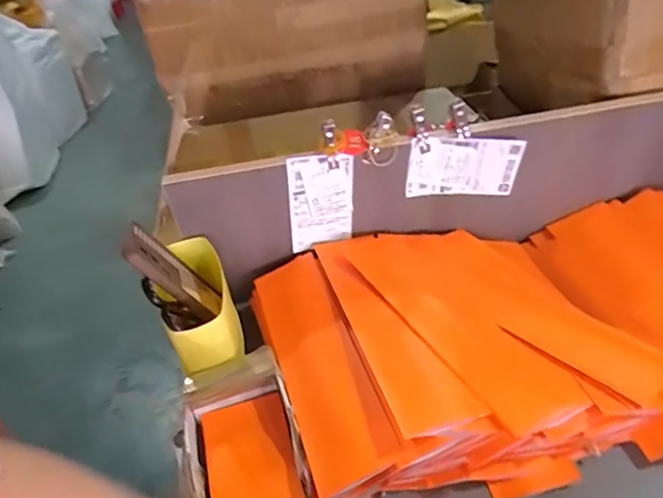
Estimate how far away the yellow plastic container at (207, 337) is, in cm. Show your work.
Edges: (175, 242), (216, 366)
Physical size ~ 14.7 cm
Size in the image = sqrt((216 - 175)**2 + (366 - 242)**2) = 131 px
Focal length ~ 480 px
Depth = focal length * physical size / size in the image = 480 * 14.7 / 131 = 53.9 cm
